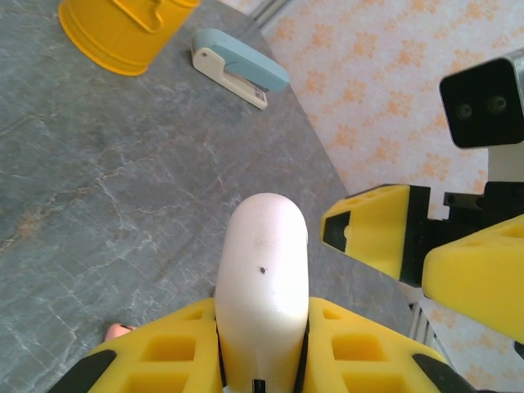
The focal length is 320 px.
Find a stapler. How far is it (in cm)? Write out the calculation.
Location: (224, 59)
Edge pixels: (193, 39), (277, 91)
Size in pixels = √((277 − 193)² + (91 − 39)²) = 99 px
True size ≈ 14.4 cm
Distance from the camera = focal length × true size / size in pixels = 320 × 14.4 / 99 = 46.5 cm
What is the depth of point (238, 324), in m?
0.065
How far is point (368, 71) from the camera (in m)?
0.656
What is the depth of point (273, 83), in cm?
48.2
